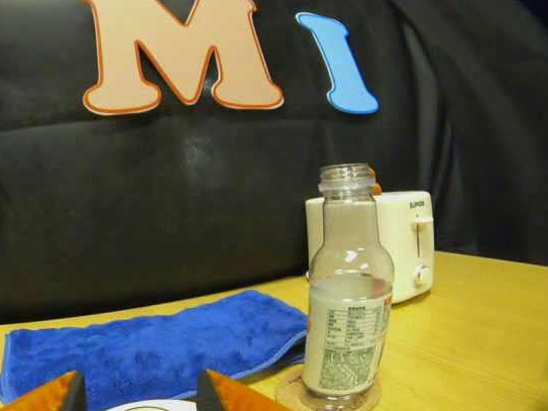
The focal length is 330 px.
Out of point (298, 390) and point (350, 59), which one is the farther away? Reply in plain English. That's point (350, 59).
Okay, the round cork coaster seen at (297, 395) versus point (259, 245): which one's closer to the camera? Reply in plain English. The round cork coaster seen at (297, 395) is the nearer one.
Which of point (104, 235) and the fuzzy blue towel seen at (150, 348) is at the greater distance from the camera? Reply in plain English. Probably point (104, 235).
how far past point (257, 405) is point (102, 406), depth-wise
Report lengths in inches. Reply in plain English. Point (102, 406) is farther by 2.8 inches.
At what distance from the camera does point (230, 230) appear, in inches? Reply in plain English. Roughly 20.7 inches from the viewpoint.
